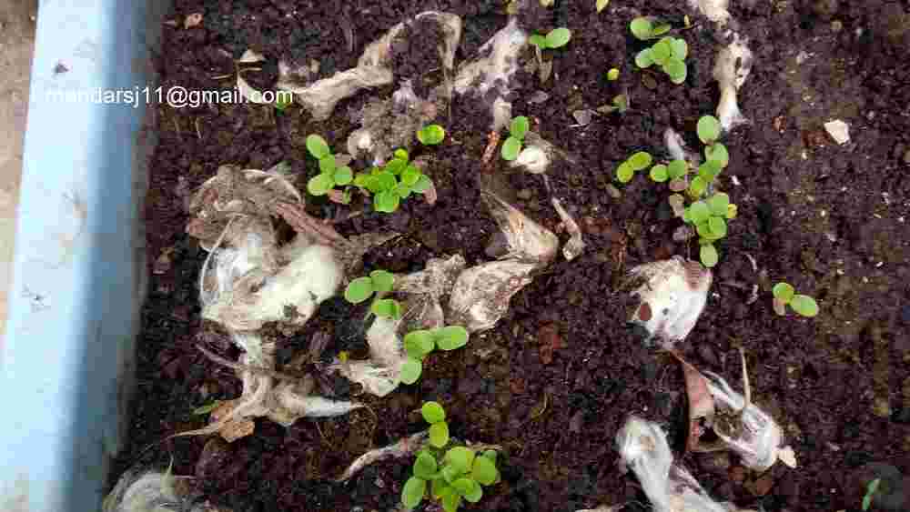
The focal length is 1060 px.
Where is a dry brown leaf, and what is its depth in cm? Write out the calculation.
Position in the image: (695, 400)
Endpoints: (674, 350), (697, 445)
Size in the image = √((697 - 674)² + (445 - 350)²) = 98 px
Actual size ≈ 3.2 cm
Distance = focal length · actual size / size in the image = 1060 · 3.2 / 98 = 34.6 cm
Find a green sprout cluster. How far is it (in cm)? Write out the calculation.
Position in the image: (694, 188)
Endpoints: (680, 161), (718, 259)
Size in the image = √((718 - 680)² + (259 - 161)²) = 105 px
Actual size ≈ 3.6 cm
Distance = focal length · actual size / size in the image = 1060 · 3.6 / 105 = 36.3 cm
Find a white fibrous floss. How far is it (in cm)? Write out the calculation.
Position in the image: (494, 72)
Endpoints: (490, 128), (512, 17)
Size in the image = √((512 - 490)² + (128 - 17)²) = 113 px
Actual size ≈ 4.0 cm
Distance = focal length · actual size / size in the image = 1060 · 4.0 / 113 = 37.5 cm
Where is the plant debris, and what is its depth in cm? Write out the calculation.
Position in the image: (671, 297)
Endpoints: (658, 339), (682, 259)
Size in the image = √((682 - 658)² + (339 - 259)²) = 84 px
Actual size ≈ 2.8 cm
Distance = focal length · actual size / size in the image = 1060 · 2.8 / 84 = 35.3 cm
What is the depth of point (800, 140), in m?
0.38
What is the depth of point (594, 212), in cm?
36.4
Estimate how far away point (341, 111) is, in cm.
38.2
